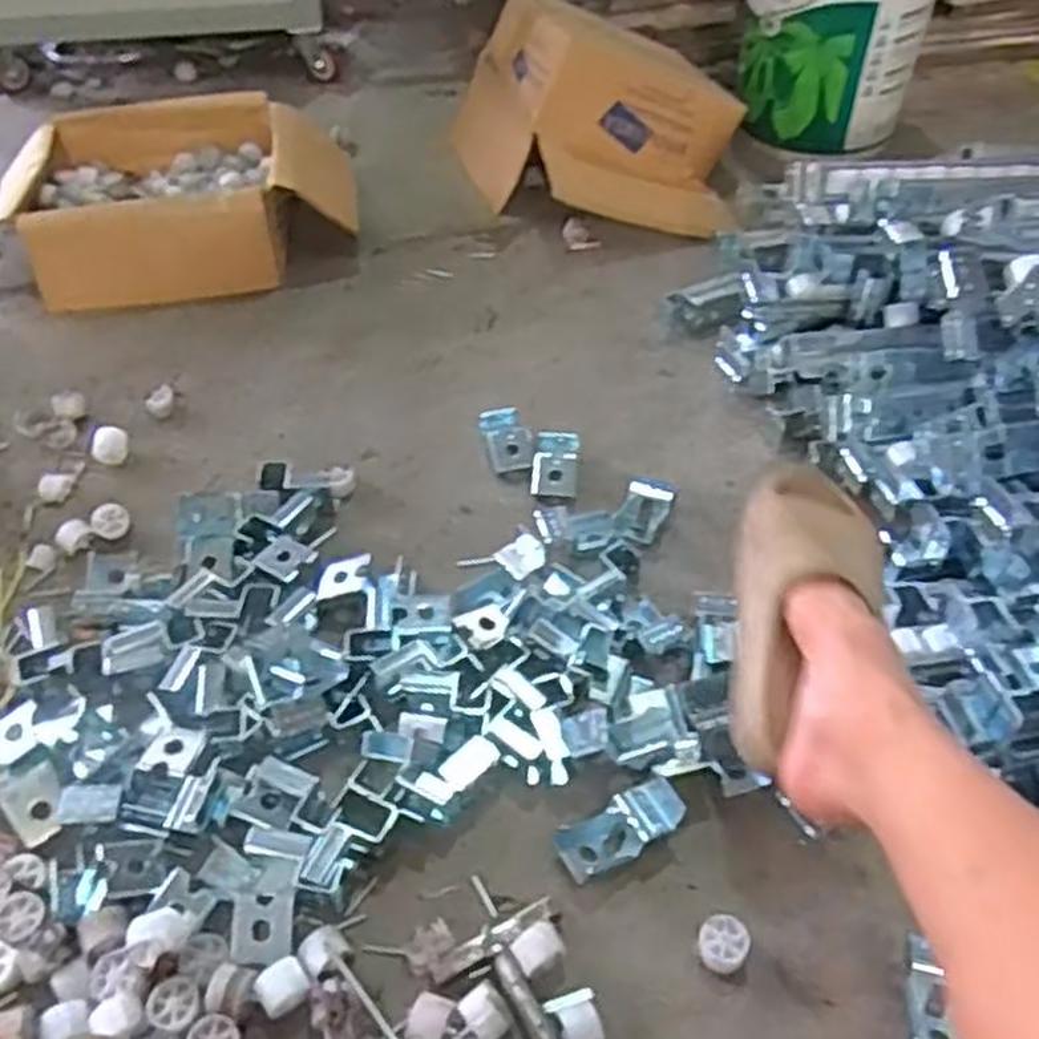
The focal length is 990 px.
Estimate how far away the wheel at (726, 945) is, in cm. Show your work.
Edges: (724, 913), (724, 976)
True span ≈ 4.7 cm
Span in the image = 976 - 913 = 63 px
Distance from the camera = focal length × true span / span in the image = 990 × 4.7 / 63 = 73.9 cm
